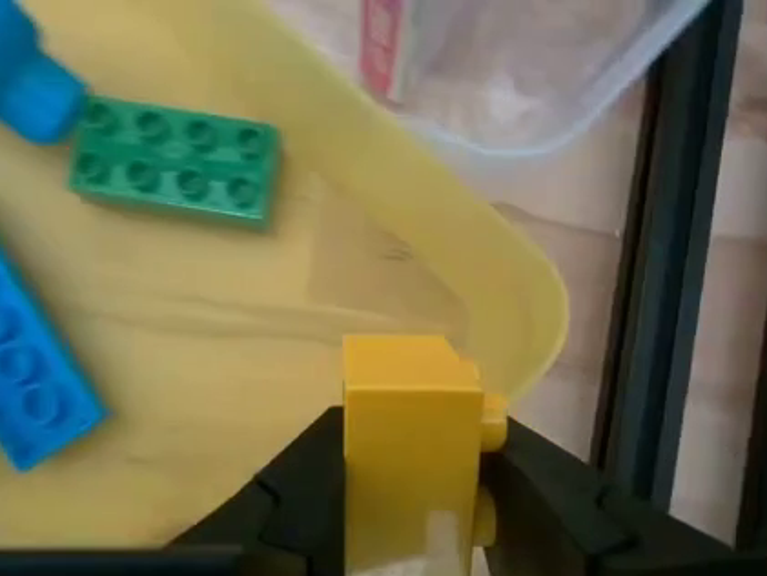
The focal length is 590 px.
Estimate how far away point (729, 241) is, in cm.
21.4
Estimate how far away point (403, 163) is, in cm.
16.2
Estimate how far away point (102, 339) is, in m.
0.206
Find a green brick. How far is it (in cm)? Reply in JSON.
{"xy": [164, 161], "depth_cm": 18.9}
